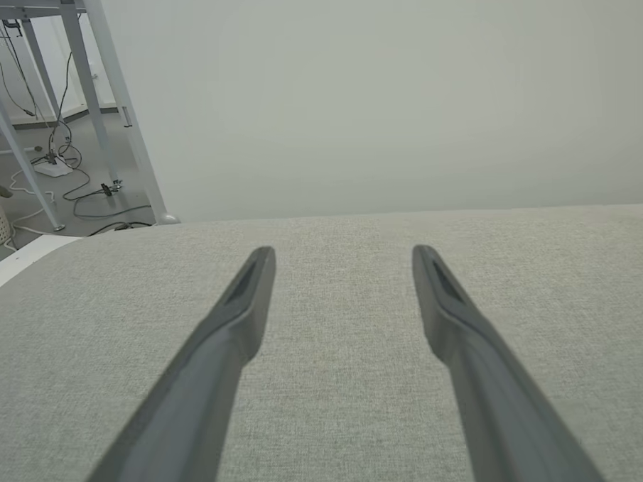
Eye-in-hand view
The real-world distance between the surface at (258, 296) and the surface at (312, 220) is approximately 33.4 cm.
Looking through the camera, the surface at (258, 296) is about 8.4 cm away.
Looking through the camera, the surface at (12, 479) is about 18.6 cm away.
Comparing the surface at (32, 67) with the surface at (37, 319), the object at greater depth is the surface at (32, 67).
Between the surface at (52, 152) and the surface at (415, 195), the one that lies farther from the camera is the surface at (52, 152).
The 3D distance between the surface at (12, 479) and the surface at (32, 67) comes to 276.4 cm.
